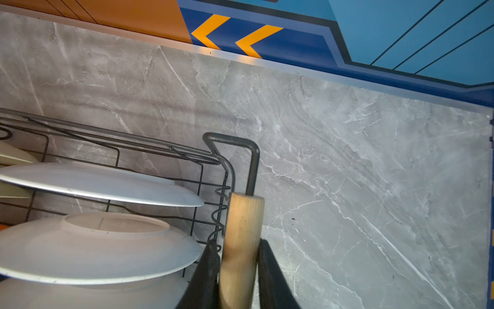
Q1. Where is the wooden handle at column 244, row 211 relative to my fingertips, in my own frame (metres)?
A1. 0.00 right, 0.03 up, 0.00 back

